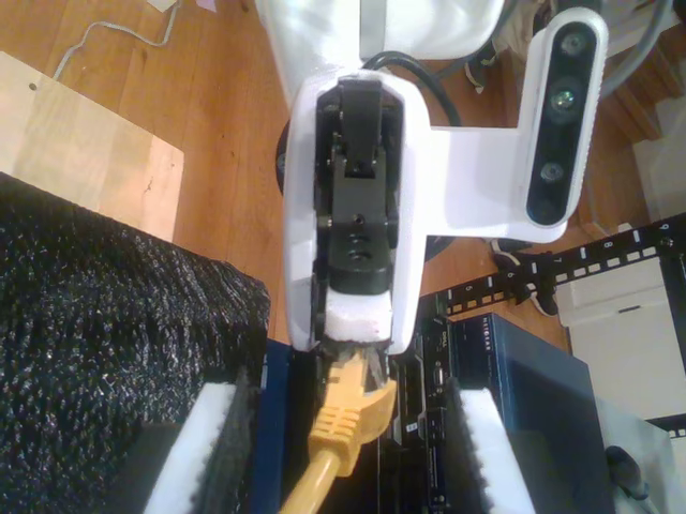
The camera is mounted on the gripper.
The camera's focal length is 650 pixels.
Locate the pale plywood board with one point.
column 75, row 150
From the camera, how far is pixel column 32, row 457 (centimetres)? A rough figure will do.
47 cm
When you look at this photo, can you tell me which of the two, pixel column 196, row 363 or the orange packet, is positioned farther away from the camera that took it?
I'd need a view that shows the orange packet, and this one doesn't.
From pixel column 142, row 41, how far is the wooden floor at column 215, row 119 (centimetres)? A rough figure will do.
31 cm
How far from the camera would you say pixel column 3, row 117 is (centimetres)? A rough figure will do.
64 cm
